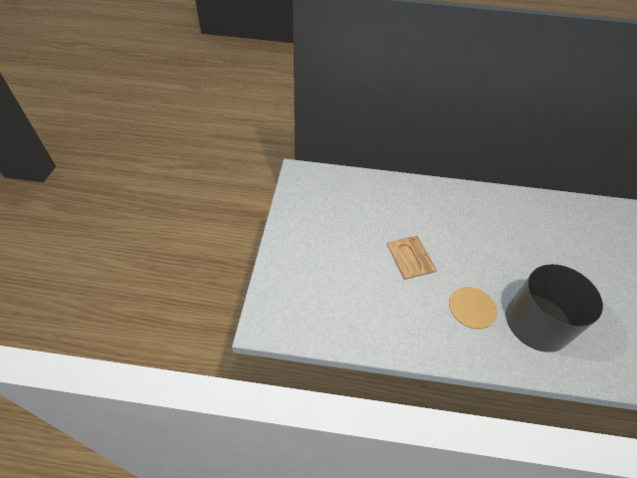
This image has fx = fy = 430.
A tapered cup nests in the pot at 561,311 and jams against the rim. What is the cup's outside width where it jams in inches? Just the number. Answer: 5.1
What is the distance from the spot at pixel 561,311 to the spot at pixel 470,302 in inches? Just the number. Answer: 7.5
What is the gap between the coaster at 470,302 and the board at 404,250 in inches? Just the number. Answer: 2.3
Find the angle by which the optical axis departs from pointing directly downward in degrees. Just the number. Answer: 38
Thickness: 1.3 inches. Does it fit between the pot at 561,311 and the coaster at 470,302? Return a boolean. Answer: False
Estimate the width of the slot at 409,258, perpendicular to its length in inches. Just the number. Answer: 1.4
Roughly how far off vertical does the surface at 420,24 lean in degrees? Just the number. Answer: 0
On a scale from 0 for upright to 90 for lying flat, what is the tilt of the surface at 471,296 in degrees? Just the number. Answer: 90
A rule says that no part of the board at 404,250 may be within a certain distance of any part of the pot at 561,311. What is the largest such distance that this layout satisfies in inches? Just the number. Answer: 6.3
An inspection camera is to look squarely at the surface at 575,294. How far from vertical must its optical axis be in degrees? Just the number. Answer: 89
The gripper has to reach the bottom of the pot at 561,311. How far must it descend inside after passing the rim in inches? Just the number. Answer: 4.4
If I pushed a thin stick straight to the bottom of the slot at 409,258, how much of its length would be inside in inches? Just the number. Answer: 0.3
